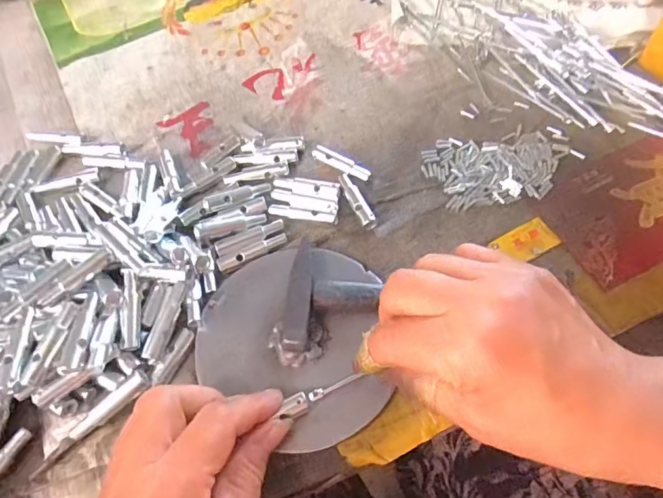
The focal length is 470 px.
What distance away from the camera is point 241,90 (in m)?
0.426

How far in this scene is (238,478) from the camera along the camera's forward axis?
0.761 ft

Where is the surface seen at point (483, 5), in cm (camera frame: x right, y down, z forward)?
(14.1, -22.7, 44.2)

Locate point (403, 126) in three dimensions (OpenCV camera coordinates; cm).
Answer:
(6.0, -10.1, 39.1)

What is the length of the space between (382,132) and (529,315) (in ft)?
0.737

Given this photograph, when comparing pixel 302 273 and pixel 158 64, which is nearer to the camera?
pixel 302 273

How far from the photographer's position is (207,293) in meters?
0.315

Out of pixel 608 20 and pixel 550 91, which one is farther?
pixel 608 20

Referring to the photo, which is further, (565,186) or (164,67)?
(164,67)

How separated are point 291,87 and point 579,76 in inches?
9.53

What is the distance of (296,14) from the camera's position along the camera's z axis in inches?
18.74

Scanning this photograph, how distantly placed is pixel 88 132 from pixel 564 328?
39.2 centimetres

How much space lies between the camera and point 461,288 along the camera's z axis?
0.724ft

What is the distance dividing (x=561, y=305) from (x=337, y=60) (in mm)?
310

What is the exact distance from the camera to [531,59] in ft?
1.344

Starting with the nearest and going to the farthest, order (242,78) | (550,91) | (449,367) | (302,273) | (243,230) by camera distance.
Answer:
(449,367)
(302,273)
(243,230)
(550,91)
(242,78)

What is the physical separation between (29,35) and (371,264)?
0.433 meters

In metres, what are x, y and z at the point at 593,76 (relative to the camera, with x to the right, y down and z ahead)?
(0.215, -0.141, 0.390)

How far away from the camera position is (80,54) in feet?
1.523

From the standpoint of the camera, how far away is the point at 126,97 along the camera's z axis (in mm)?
432

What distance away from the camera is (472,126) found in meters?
0.385

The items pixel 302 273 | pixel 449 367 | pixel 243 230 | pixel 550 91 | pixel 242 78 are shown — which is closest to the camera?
pixel 449 367

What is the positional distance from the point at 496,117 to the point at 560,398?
0.261 metres
